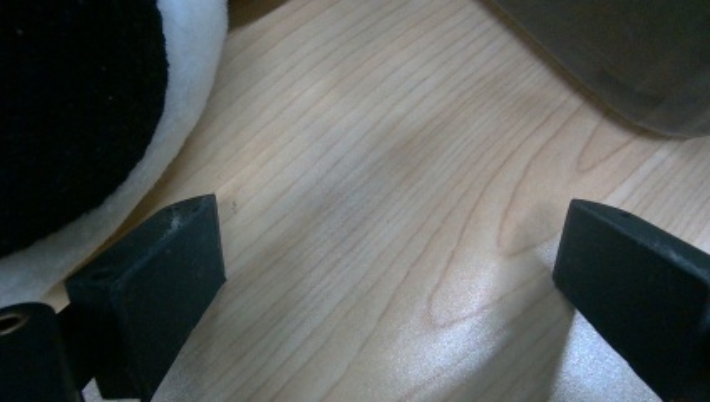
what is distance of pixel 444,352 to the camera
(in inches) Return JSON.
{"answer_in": 3.5}
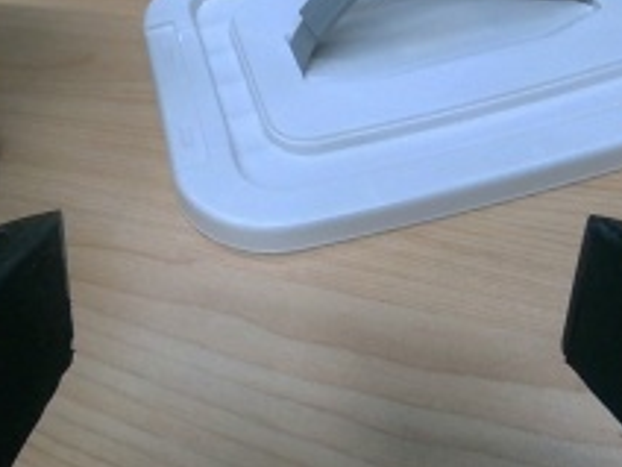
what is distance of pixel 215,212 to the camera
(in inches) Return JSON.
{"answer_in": 8.4}
